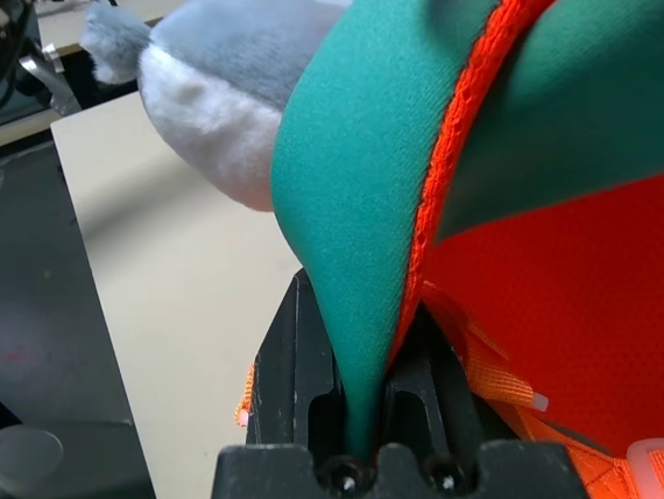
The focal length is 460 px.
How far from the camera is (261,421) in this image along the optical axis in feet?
0.249

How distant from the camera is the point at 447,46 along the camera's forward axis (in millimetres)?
75

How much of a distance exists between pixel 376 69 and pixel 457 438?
0.207ft

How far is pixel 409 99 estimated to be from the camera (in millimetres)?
77

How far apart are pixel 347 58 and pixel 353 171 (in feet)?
0.067

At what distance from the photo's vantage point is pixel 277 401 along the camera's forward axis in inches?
3.11

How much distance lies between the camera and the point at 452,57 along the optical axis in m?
0.075

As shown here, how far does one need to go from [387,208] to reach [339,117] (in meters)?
0.019

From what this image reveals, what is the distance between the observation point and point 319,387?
0.080 metres

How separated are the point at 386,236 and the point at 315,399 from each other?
0.031 metres

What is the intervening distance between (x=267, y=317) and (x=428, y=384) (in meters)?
0.235

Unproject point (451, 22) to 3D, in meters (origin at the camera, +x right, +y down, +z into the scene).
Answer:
(0.019, -0.037, 0.075)

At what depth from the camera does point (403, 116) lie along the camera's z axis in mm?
78

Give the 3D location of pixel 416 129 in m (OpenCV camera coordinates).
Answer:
(0.014, -0.020, 0.077)

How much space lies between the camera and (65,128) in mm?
643

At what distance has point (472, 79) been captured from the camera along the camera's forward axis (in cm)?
7.4

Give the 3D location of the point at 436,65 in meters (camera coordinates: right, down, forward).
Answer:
(0.017, -0.030, 0.076)

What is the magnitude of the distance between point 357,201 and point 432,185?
0.54 inches
